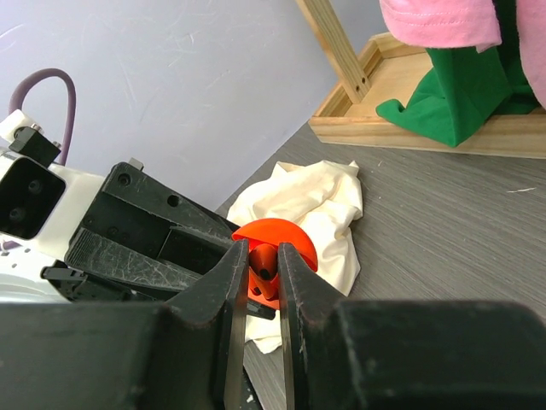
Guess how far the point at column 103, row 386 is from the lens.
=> ~2.9 cm.
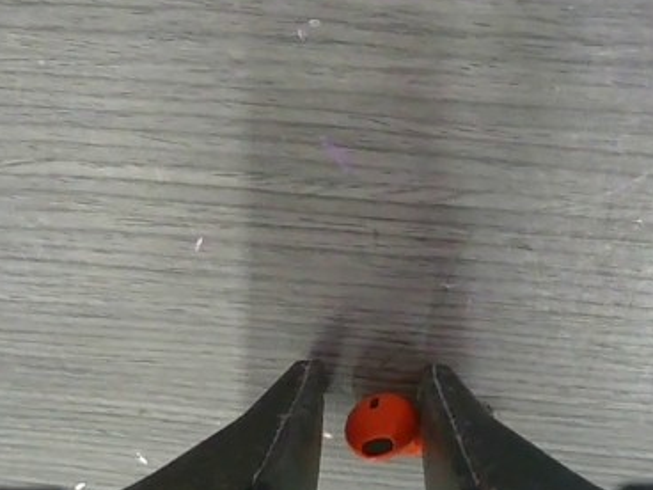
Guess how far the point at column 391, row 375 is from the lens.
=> ~14.8 cm.
